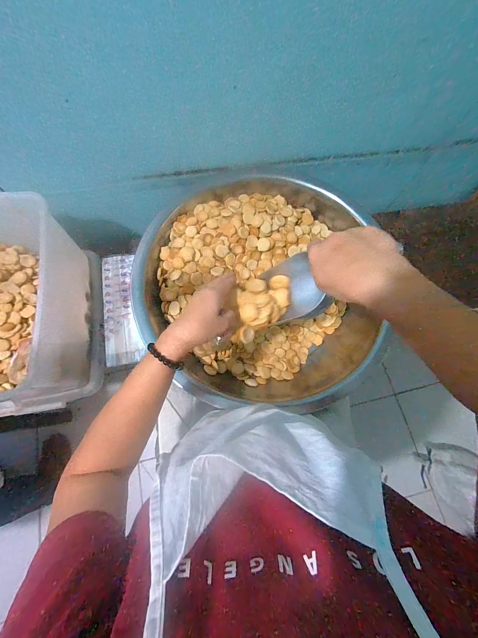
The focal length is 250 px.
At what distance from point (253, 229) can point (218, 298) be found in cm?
38.0

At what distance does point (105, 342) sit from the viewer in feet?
2.316

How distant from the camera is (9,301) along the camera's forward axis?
2.174 ft

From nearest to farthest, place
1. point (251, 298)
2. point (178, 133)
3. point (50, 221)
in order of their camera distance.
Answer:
point (251, 298)
point (50, 221)
point (178, 133)

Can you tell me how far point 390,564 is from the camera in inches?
6.86

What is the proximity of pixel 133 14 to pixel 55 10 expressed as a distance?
165 millimetres

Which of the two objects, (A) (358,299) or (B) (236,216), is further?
(B) (236,216)

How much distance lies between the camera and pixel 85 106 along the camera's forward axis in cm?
64.0

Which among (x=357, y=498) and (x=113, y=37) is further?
(x=113, y=37)

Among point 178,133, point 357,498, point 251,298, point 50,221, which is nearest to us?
point 357,498

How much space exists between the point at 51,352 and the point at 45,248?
0.735 ft

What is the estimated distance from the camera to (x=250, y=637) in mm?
163

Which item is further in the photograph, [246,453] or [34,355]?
[34,355]

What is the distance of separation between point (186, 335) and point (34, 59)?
2.542ft

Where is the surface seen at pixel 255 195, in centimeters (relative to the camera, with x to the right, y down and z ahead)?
(5.1, -37.1, 74.5)

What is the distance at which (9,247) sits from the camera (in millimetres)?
681

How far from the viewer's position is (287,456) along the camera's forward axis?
26.1 centimetres

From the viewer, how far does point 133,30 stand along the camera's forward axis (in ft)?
1.909

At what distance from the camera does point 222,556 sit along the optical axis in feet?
0.661

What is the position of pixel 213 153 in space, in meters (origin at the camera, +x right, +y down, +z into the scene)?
(-0.073, -0.467, 0.704)

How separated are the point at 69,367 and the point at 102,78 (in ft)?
2.352

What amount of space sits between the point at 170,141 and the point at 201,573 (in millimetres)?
869

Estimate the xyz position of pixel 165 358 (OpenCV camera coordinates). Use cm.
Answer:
(-9.3, 5.0, 31.5)
